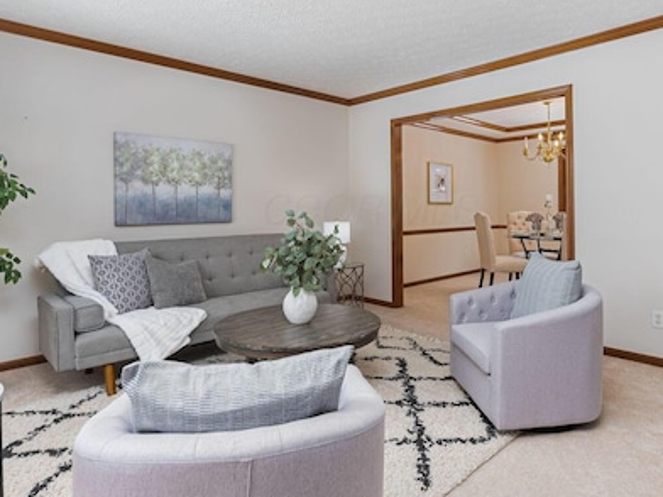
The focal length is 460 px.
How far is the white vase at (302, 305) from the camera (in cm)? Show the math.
Edges: (281, 306), (318, 306)
Physical size ≈ 22.1 cm
Size in pixels = 318 - 281 = 37 px
Distance = focal length * physical size / size in pixels = 460 * 22.1 / 37 = 274.8 cm
